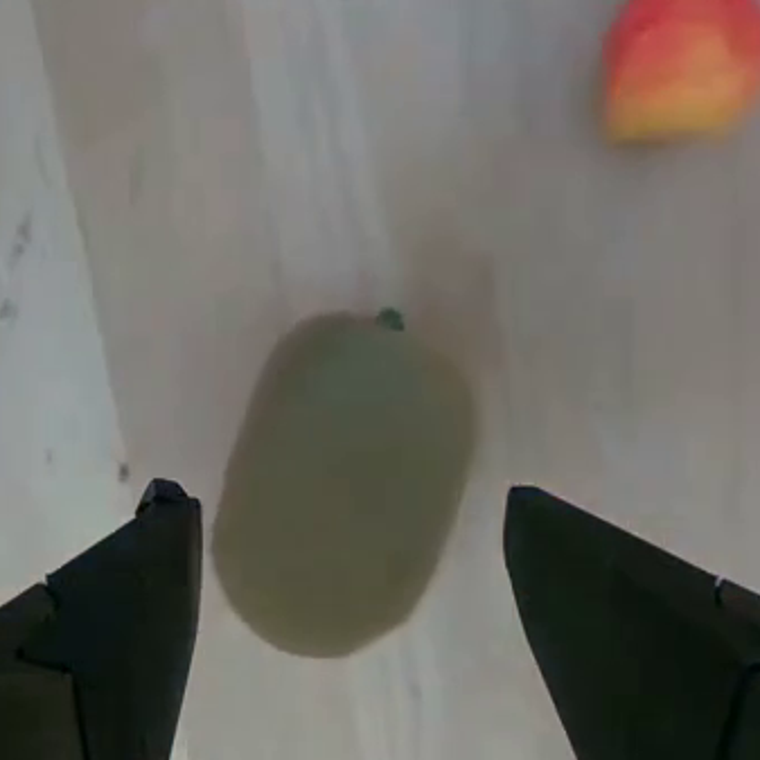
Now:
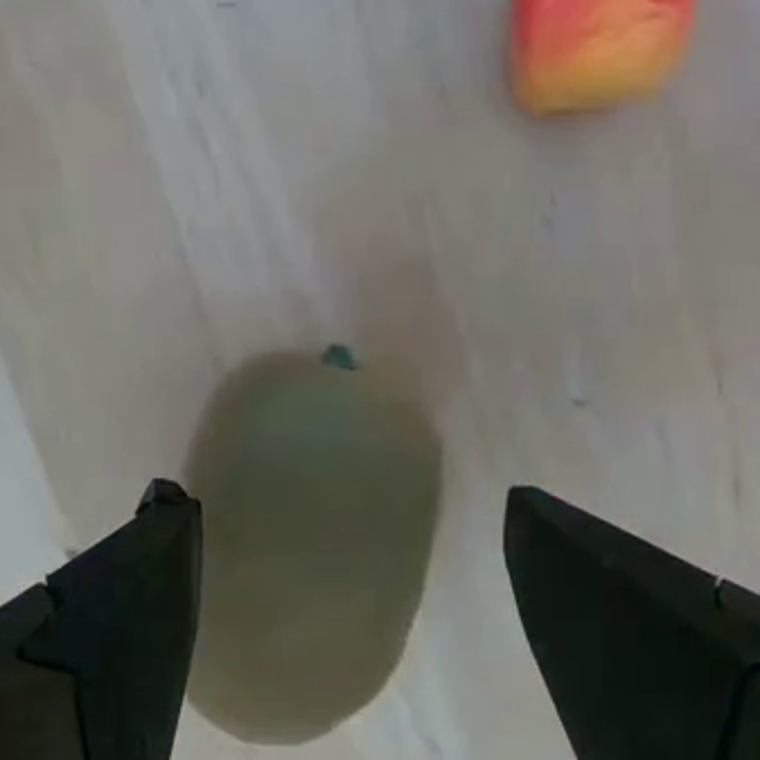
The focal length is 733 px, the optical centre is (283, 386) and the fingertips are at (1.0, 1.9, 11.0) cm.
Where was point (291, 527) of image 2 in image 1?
[333, 470]
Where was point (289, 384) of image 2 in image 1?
[347, 340]
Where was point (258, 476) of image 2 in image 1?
[312, 422]
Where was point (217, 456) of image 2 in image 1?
[274, 401]
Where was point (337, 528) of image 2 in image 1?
[373, 478]
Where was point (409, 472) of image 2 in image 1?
[442, 439]
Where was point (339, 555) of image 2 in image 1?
[370, 502]
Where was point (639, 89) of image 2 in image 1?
[712, 130]
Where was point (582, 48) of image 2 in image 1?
[667, 89]
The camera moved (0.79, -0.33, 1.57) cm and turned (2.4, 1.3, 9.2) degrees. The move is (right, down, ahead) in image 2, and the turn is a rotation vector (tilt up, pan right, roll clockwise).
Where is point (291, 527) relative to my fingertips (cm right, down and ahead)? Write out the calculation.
Match in image 1: (333, 470)
Lens distortion: small
With the camera's turn undone = (333, 470) rotated by (-2.4, -1.3, -9.2) degrees = (332, 493)
Parallax in x = 332 - 291 = 41 px
Pixels from centre = 332 - 283 = 49 px
Depth = (focal length * move right - pixels from centre * move ahead) / parallax = (733 * 0.79 - 49 * 1.57) / 41 = (579.07 - 76.93) / 41 = 502.14 / 41 = 12.2 cm
Right of the camera = (x - centre x) * depth / focal length = (291 - 283) * 12.2 / 733 = 0.1 cm
Down from the camera = (y - centre y) * depth / focal length = (527 - 386) * 12.2 / 733 = 2.3 cm
From the fingertips = (right, down, depth) - fingertips = (0.1, 2.3, 12.2) - (1.0, 1.9, 11.0) = (-0.9, 0.4, 1.2) cm
Between the fingers? maybe
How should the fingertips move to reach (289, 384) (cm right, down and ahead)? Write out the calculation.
Match in image 1: (347, 340)
Lens distortion: small
With the camera's turn undone = (347, 340) rotated by (-2.4, -1.3, -9.2) degrees = (325, 362)
Parallax in x = 325 - 289 = 36 px
Pixels from centre = 325 - 283 = 42 px
Depth = (focal length * move right - pixels from centre * move ahead) / parallax = (733 * 0.79 - 42 * 1.57) / 36 = (579.07 - 65.94) / 36 = 513.13 / 36 = 14.3 cm
Right of the camera = (x - centre x) * depth / focal length = (289 - 283) * 14.3 / 733 = 0.1 cm
Down from the camera = (y - centre y) * depth / focal length = (384 - 386) * 14.3 / 733 = 0.0 cm
From the fingertips = (right, down, depth) - fingertips = (0.1, 0.0, 14.3) - (1.0, 1.9, 11.0) = (-0.9, -1.9, 3.3) cm
Between the fingers? no
